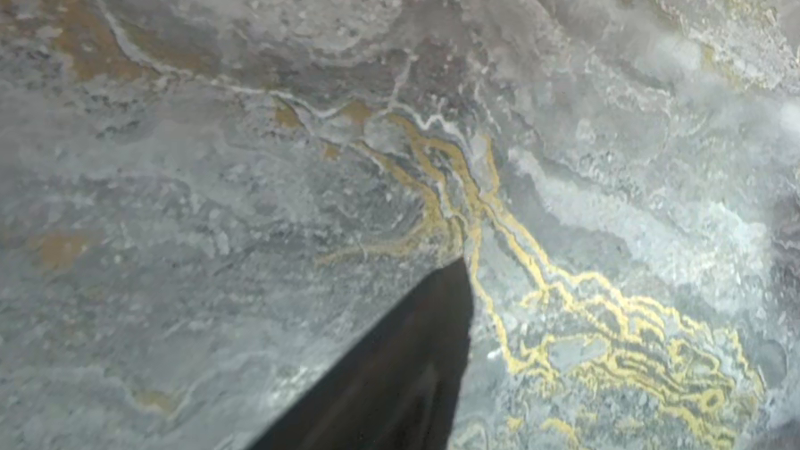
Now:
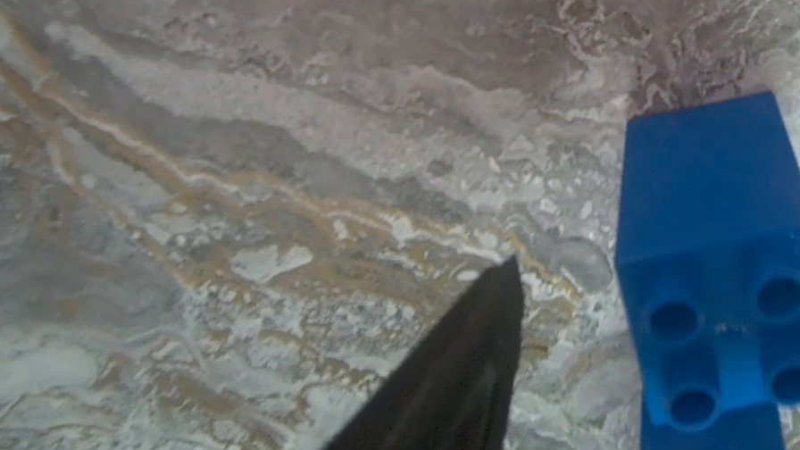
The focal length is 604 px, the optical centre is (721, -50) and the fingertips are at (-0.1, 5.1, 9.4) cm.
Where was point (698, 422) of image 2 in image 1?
out of view
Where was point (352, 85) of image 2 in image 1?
[674, 211]
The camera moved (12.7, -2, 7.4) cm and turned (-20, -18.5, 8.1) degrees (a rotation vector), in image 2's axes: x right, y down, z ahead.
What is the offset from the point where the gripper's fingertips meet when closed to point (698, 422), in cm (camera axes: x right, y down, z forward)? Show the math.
Same point in image 1: out of view, so can't triangulate
Estimated depth ≈ 9.4 cm
Right of the camera ≈ -0.4 cm
Down from the camera ≈ 6.9 cm
From the fingertips = (right, down, depth) - fingertips = (-0.4, 6.9, 9.4) - (-0.1, 5.1, 9.4) = (-0.3, 1.8, 0.0) cm
If I closed now, would that point be between the fingertips? maybe
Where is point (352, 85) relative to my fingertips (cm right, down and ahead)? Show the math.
Same point in image 1: (674, 211)
Lens distortion: small
Corrected for the turn = (674, 211) rotated by (20, 18.5, -8.1) degrees = (891, -21)
Shift in x = 891 - 352 = 539 px
Pixels from centre = 891 - 721 = 170 px
Depth = (focal length * move right - pixels from centre * move ahead) / shift = (604 * 12.7 - 170 * 7.4) / 539 = (7670.8 - 1258) / 539 = 6412.8 / 539 = 11.9 cm
Right of the camera ≈ -7.3 cm
Down from the camera ≈ 2.5 cm
From the fingertips = (right, down, depth) - fingertips = (-7.3, 2.5, 11.9) - (-0.1, 5.1, 9.4) = (-7.2, -2.6, 2.5) cm
If I closed now, would that point be between the fingertips? no
